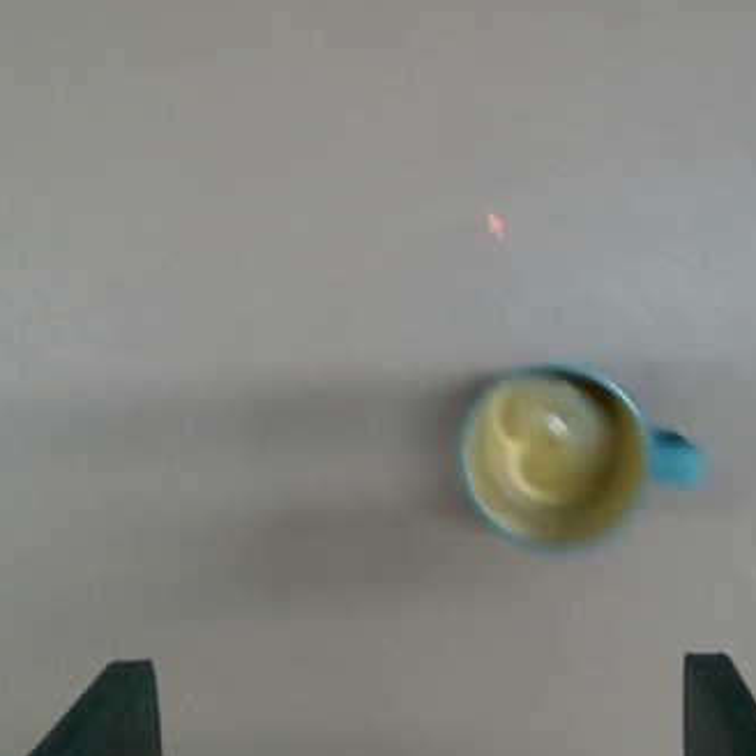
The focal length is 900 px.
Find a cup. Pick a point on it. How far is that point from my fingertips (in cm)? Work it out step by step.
Where the fingertips would meet: at (421, 671), depth: about 16.4 cm
Cup: at (558, 448), depth: about 46.4 cm
Forward = object depth - fingertip depth = 46.4 - 16.4 = 30.0 cm
Right of the fingertips: about 5.1 cm
Down from the fingertips: about -0.7 cm
Straight-line distance = sqrt(forward^2 + right^2 + down^2) = sqrt(30.0^2 + 5.1^2 + (-0.7)^2) = 30.4 cm
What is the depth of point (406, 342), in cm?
48.7
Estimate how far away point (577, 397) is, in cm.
46.4
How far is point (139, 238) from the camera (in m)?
0.499
